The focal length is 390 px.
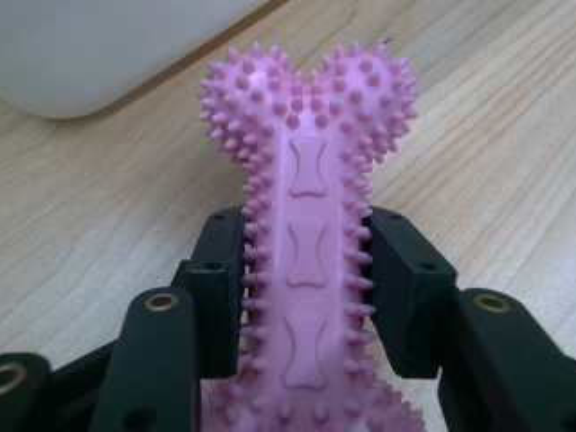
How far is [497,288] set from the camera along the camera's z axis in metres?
0.140

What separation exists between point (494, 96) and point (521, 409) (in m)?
0.148

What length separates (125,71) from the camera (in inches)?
5.66

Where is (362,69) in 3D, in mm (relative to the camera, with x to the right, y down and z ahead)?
(17, -35, 93)

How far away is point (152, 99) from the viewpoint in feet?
0.541

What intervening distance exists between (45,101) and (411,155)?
5.52 inches

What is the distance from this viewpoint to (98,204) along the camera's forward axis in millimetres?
151

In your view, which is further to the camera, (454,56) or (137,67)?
(454,56)

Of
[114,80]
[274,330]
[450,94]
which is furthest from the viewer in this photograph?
[450,94]

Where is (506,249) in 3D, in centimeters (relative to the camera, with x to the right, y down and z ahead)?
(7.8, 1.2, 14.5)

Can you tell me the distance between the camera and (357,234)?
0.283 feet

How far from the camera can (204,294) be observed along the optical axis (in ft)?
0.234

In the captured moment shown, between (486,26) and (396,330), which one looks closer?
(396,330)

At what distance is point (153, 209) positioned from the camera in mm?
150

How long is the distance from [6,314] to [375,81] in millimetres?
149

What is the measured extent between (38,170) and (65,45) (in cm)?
5.8

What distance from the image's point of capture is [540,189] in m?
0.152

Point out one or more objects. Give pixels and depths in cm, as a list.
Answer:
- pink spiky rubber bone [306, 180]: 8.5 cm
